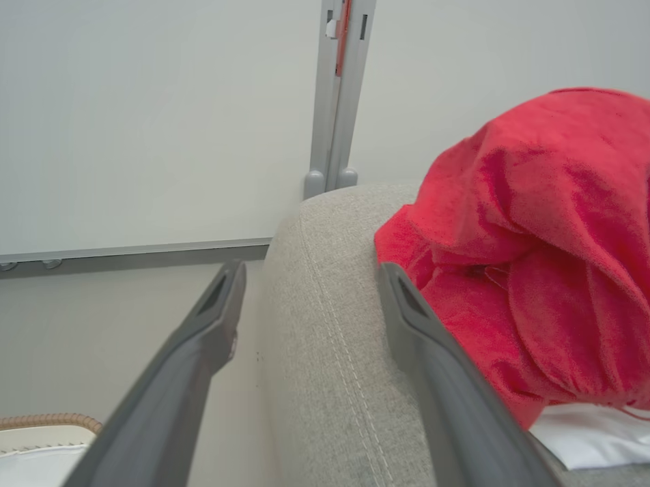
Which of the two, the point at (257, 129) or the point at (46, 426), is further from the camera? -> the point at (257, 129)
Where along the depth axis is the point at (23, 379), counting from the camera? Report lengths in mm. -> 494 mm
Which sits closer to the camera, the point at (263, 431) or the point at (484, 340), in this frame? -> the point at (484, 340)
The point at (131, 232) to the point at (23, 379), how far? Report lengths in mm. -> 301 mm
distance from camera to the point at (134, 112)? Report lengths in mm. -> 513 mm
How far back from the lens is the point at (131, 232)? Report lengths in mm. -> 638 mm
